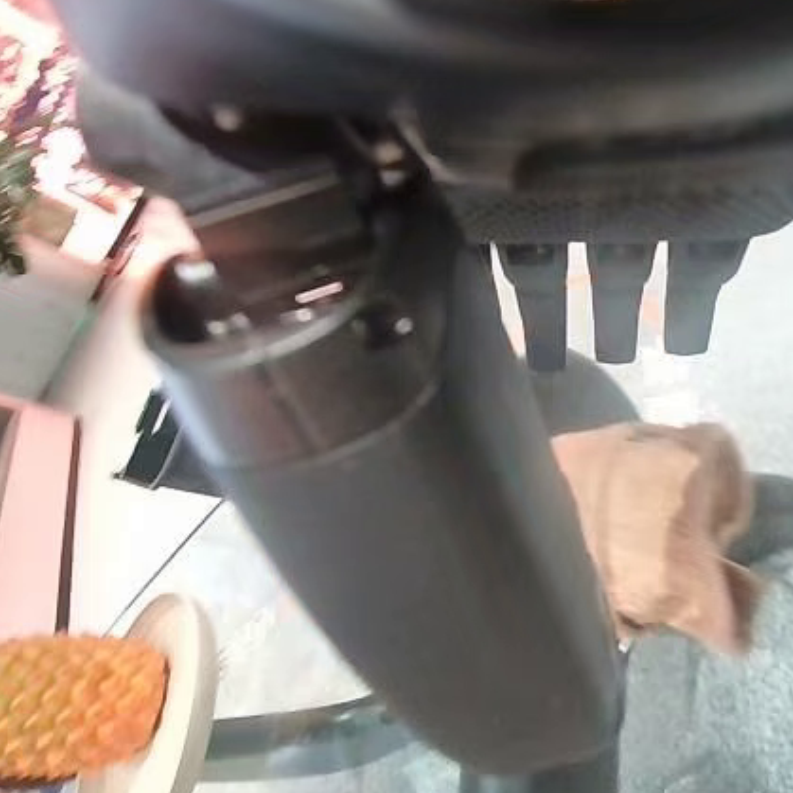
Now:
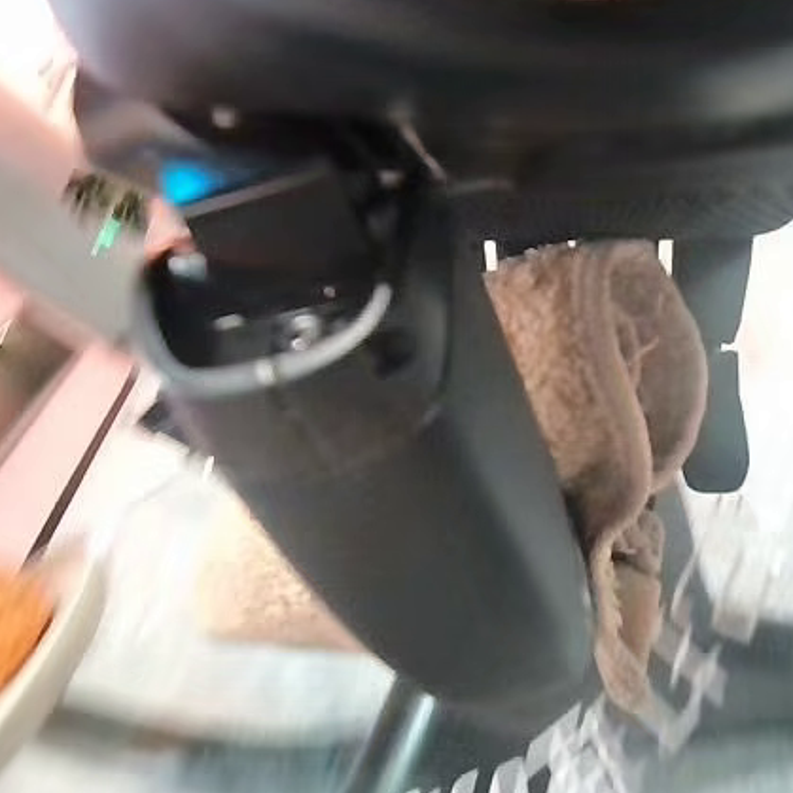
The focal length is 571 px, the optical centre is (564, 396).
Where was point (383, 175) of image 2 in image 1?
on the gripper
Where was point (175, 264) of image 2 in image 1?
on the gripper
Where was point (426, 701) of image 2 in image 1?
hidden
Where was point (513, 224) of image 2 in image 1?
on the gripper
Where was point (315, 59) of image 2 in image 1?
on the gripper
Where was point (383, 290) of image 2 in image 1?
moved
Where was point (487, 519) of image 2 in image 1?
on the gripper
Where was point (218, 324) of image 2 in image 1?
on the gripper
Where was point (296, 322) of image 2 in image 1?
on the gripper
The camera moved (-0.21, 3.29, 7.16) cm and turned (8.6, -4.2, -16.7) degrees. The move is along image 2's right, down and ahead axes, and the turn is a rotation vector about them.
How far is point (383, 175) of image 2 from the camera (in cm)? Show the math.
Same point in image 1: it moves with the camera, so can't triangulate
Depth: about 5.7 cm
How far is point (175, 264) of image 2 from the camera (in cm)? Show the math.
Same point in image 1: it moves with the camera, so can't triangulate
Depth: about 5.9 cm
